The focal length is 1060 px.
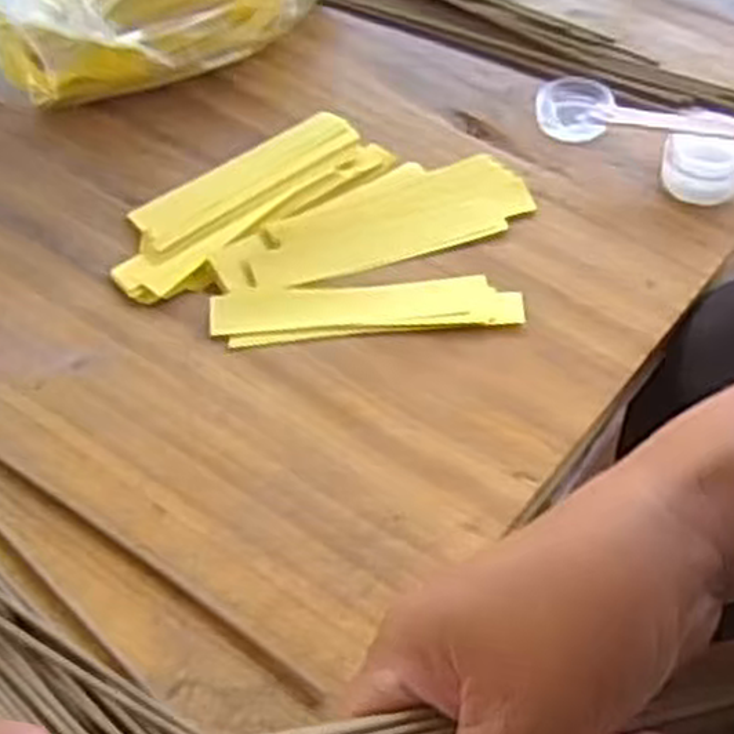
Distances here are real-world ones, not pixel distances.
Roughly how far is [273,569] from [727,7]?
1.286ft

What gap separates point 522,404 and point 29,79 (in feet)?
0.984

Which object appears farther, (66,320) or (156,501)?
(66,320)

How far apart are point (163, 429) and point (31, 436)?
5.3cm

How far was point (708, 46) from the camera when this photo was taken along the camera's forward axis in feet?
1.792

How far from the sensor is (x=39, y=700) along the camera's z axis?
348 mm

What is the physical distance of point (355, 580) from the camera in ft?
1.255

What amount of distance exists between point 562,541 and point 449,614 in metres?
0.033

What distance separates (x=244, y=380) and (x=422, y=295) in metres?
0.085

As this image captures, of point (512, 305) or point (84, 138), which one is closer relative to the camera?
point (512, 305)

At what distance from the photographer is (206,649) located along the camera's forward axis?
371 millimetres

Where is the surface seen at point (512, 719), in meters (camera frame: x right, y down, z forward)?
(0.034, 0.083, 0.241)

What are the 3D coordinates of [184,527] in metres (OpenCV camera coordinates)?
(-0.069, 0.062, 0.402)

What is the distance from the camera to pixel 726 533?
25.0cm

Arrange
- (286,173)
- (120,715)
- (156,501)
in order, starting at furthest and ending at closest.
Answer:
1. (286,173)
2. (156,501)
3. (120,715)

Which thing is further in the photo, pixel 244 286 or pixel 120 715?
pixel 244 286

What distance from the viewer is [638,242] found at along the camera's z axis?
0.471 metres

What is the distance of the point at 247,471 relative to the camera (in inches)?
16.37

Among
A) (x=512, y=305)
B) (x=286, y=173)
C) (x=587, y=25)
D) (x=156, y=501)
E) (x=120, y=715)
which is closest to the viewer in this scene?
(x=120, y=715)

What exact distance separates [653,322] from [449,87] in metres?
0.175

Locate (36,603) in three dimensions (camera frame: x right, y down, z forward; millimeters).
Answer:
(-117, 85, 380)

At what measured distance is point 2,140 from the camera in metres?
0.542

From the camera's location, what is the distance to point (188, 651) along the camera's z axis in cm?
37.1
